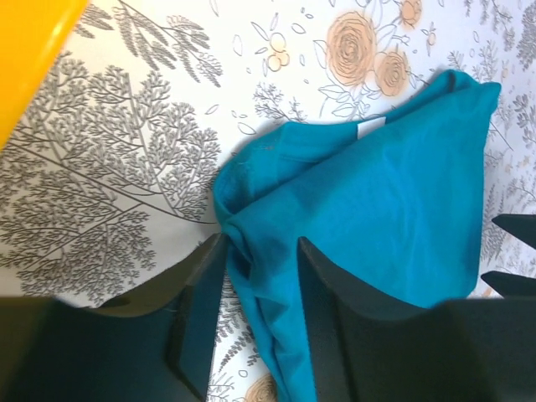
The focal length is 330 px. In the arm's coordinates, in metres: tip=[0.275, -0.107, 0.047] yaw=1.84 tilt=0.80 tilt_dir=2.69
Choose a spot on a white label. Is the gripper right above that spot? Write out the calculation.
White label: pixel (365, 127)
Spot straight below the gripper: (255, 242)
Gap right in the picture ≈ 0.099 m
Gap up in the picture ≈ 0.045 m
Picture right, in the arm's axes = (cos(yaw), sin(yaw)) = (cos(1.84), sin(1.84)) = (-0.266, 0.964)
Picture up, in the arm's axes = (-sin(yaw), cos(yaw)) = (-0.964, -0.266)
Move = gap right * picture right + gap up * picture up = 0.099 * (-0.266, 0.964) + 0.045 * (-0.964, -0.266) = (-0.070, 0.083) m
Target = tip + move = (0.275, -0.107) + (-0.070, 0.083) = (0.205, -0.024) m
Distance to move = sqrt((-0.070)^2 + 0.083^2) = 0.109 m
Lined up (within 0.02 m)? 0.109 >= 0.02, so no
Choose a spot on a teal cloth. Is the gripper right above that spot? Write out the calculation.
Teal cloth: pixel (388, 201)
Spot straight below the gripper: (255, 242)
Gap right in the picture ≈ 0.100 m
Gap up in the picture ≈ 0.001 m
Picture right, in the arm's axes = (cos(yaw), sin(yaw)) = (cos(1.84), sin(1.84)) = (-0.266, 0.964)
Picture up, in the arm's axes = (-sin(yaw), cos(yaw)) = (-0.964, -0.266)
Move = gap right * picture right + gap up * picture up = 0.100 * (-0.266, 0.964) + 0.001 * (-0.964, -0.266) = (-0.028, 0.096) m
Target = tip + move = (0.275, -0.107) + (-0.028, 0.096) = (0.247, -0.011) m
Distance to move = sqrt((-0.028)^2 + 0.096^2) = 0.100 m
Lined up (within 0.02 m)? 0.100 >= 0.02, so no
